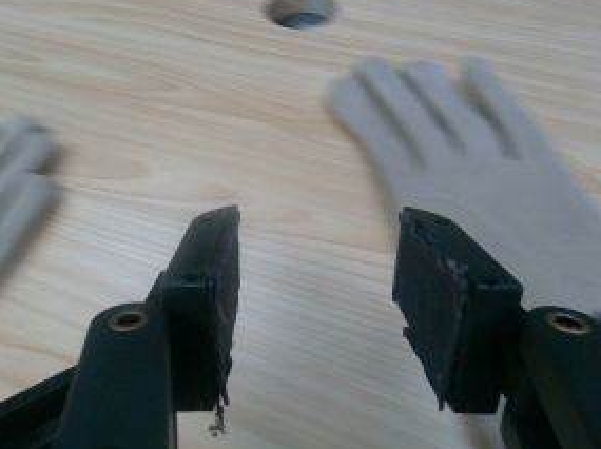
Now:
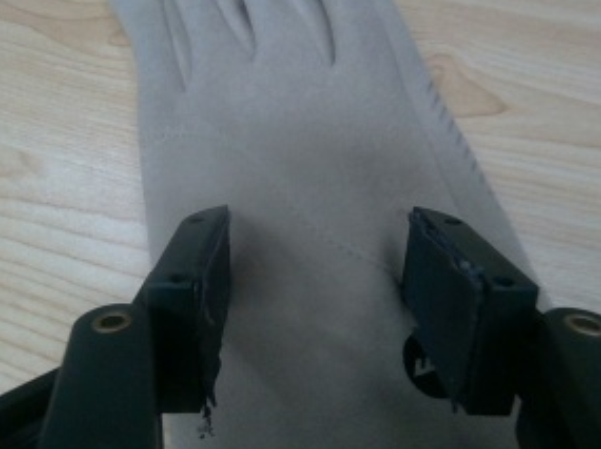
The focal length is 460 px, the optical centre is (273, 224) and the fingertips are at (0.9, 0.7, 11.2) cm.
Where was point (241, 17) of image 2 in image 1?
[441, 128]
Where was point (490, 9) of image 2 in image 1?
[584, 124]
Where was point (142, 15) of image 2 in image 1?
[366, 122]
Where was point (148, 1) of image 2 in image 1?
[368, 113]
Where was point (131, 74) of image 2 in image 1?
[357, 160]
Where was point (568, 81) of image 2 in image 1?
out of view
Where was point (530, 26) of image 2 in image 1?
out of view
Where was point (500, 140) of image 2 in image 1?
out of view
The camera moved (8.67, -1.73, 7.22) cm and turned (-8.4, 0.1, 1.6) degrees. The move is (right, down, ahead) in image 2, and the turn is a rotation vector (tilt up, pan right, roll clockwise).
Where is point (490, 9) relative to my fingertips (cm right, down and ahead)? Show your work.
Match in image 1: (584, 124)
Lens distortion: small
Corrected for the turn = (584, 124) rotated by (8.4, -0.1, -1.6) degrees = (593, 41)
Disparity in x = 593 − 490 = 103 px
Pixels from centre = 593 − 273 = 320 px
Depth = (focal length × move right − pixels from centre × move ahead) / disparity = (460 × 8.67 − 320 × 7.22) / 103 = (3988.2 − 2310.4) / 103 = 1677.8 / 103 = 16.3 cm
Right of the camera = (x − centre x) × depth / focal length = (490 − 273) × 16.3 / 460 = 7.7 cm
Down from the camera = (y − centre y) × depth / focal length = (9 − 224) × 16.3 / 460 = -7.6 cm
Offset = (right, down, depth) − fingertips = (7.7, -7.6, 16.3) − (0.9, 0.7, 11.2) = (6.8, -8.3, 5.1) cm
Between the fingers? no
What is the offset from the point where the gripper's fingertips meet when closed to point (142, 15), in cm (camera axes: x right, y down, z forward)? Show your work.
Match in image 1: (366, 122)
Lens distortion: small
Corrected for the turn = (366, 122) rotated by (8.4, -0.1, -1.6) degrees = (365, 46)
Disparity in x = 365 − 142 = 223 px
Pixels from centre = 365 − 273 = 92 px
Depth = (focal length × move right − pixels from centre × move ahead) / disparity = (460 × 8.67 − 92 × 7.22) / 223 = (3988.2 − 664.24) / 223 = 3323.96 / 223 = 14.9 cm
Right of the camera = (x − centre x) × depth / focal length = (142 − 273) × 14.9 / 460 = -4.2 cm
Down from the camera = (y − centre y) × depth / focal length = (15 − 224) × 14.9 / 460 = -6.8 cm
Offset = (right, down, depth) − fingertips = (-4.2, -6.8, 14.9) − (0.9, 0.7, 11.2) = (-5.1, -7.5, 3.7) cm
Between the fingers? no
